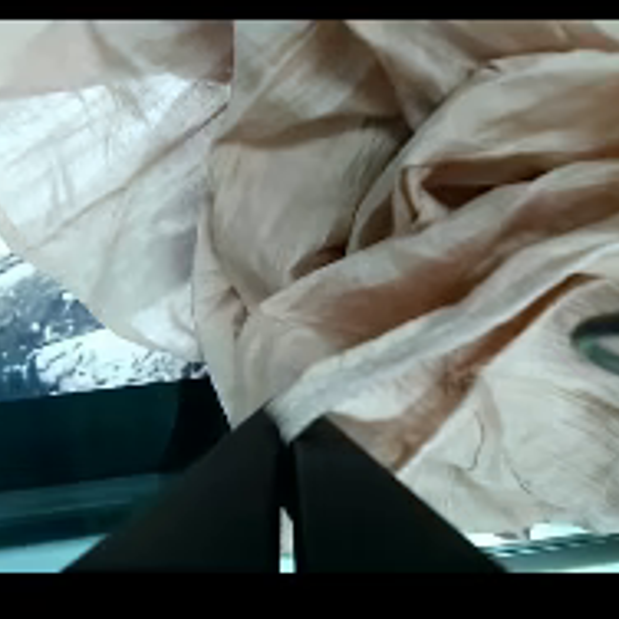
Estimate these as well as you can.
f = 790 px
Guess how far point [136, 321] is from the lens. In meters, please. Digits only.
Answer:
0.317
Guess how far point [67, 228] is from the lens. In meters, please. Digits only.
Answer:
0.303
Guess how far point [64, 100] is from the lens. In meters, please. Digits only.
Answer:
0.289
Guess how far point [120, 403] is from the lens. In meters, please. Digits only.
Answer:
0.344
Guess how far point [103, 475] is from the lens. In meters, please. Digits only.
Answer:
0.349
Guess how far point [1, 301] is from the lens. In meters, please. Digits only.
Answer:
0.337
